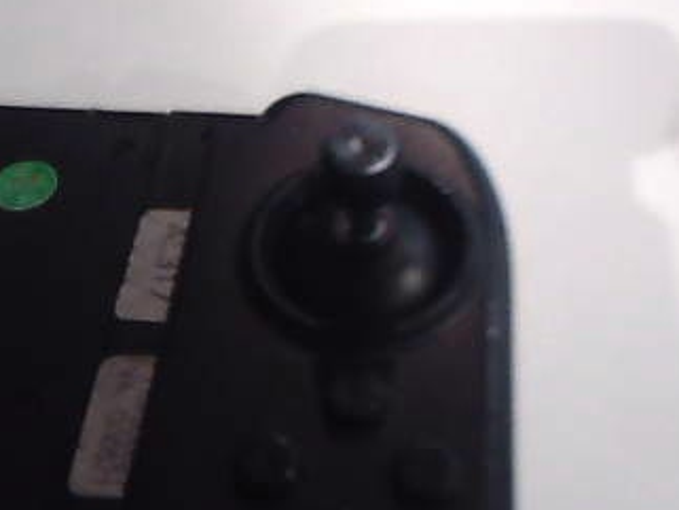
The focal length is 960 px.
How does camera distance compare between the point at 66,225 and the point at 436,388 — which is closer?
the point at 436,388

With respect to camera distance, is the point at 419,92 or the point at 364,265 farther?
the point at 419,92

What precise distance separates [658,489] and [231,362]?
73 mm

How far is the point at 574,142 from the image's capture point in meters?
0.18

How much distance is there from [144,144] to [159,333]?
36 millimetres

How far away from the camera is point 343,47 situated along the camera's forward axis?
0.659 feet

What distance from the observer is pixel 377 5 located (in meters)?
0.21

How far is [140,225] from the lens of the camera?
0.14 metres

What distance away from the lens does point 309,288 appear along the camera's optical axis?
0.404ft

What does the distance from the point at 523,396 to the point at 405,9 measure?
92mm

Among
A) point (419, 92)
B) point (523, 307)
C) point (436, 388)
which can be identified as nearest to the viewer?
point (436, 388)

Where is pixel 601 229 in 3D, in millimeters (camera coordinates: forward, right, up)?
(174, 48, 5)

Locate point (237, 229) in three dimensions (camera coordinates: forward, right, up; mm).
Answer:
(132, -14, 3)

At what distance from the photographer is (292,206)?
0.13 metres

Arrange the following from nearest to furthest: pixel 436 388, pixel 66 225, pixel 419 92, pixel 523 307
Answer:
1. pixel 436 388
2. pixel 66 225
3. pixel 523 307
4. pixel 419 92

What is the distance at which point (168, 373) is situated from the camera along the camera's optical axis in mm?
123

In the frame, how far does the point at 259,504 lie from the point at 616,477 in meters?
0.07

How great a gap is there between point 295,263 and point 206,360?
1.7 centimetres

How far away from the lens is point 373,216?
0.414 ft

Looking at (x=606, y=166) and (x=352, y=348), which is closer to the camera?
(x=352, y=348)

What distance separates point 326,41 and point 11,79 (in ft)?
0.21

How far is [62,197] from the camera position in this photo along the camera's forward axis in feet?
0.48

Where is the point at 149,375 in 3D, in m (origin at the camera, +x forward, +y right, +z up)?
(0.130, -0.025, -0.016)
